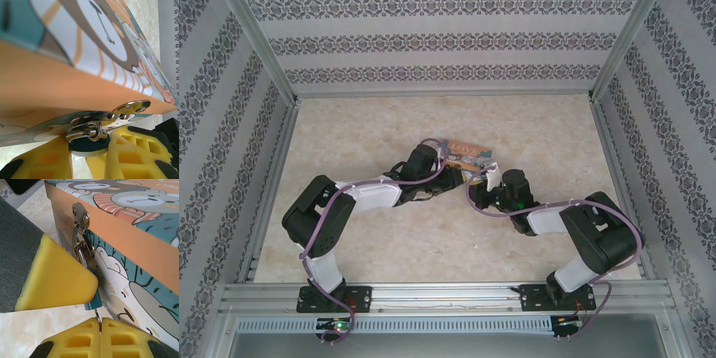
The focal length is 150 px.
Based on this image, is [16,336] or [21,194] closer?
[21,194]

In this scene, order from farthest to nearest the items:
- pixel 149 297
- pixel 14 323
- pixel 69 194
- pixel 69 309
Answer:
pixel 14 323 > pixel 69 309 > pixel 69 194 > pixel 149 297

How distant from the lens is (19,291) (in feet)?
0.203

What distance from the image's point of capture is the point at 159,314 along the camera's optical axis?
0.057 metres

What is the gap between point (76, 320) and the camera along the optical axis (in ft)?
0.592

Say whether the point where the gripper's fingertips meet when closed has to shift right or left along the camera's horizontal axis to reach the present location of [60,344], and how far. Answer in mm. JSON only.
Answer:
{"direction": "left", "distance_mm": 19}

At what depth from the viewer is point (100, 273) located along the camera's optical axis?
0.096m

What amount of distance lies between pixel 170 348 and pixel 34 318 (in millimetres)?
195

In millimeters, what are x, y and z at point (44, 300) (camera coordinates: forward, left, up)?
(67, 20, -14)

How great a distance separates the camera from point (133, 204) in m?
0.070

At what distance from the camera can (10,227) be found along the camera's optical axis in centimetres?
6.4

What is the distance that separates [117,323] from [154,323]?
0.075ft

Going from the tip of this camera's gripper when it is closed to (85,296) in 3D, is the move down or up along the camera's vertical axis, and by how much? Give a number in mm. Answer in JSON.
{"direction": "up", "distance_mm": 21}

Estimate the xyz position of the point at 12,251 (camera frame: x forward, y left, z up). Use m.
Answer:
(0.063, 0.032, 0.007)

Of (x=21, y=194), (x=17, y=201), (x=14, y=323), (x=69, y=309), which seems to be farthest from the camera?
(x=17, y=201)

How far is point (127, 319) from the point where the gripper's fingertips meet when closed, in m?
0.020

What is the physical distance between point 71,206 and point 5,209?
0.151 feet

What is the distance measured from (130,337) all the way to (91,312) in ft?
0.368

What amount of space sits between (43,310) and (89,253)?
5.98 inches

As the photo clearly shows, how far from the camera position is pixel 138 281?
0.206 feet

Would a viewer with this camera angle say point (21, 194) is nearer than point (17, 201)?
Yes

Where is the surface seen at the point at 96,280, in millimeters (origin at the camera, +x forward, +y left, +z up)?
(85, -4, -7)

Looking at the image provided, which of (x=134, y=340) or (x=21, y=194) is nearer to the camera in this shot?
(x=134, y=340)

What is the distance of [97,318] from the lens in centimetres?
8.8

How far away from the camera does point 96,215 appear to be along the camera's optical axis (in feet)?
0.236

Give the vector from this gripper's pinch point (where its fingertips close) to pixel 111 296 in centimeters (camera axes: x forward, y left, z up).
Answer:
(0.0, -0.7, 1.8)

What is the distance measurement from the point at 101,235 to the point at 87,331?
0.048m
